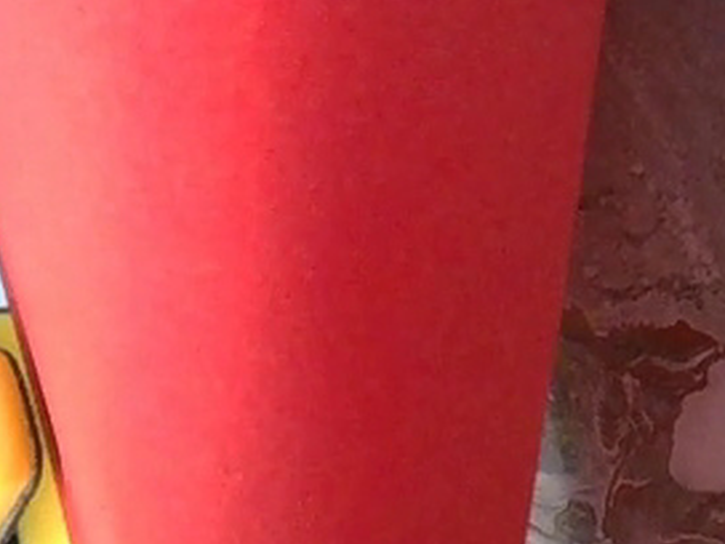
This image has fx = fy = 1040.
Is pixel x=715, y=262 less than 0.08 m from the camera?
No

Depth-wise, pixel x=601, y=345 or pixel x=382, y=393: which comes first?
That's pixel x=382, y=393.

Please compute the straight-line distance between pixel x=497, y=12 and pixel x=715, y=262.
Straight line: 0.059 m.

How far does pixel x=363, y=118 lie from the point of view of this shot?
The depth is 0.070 m.

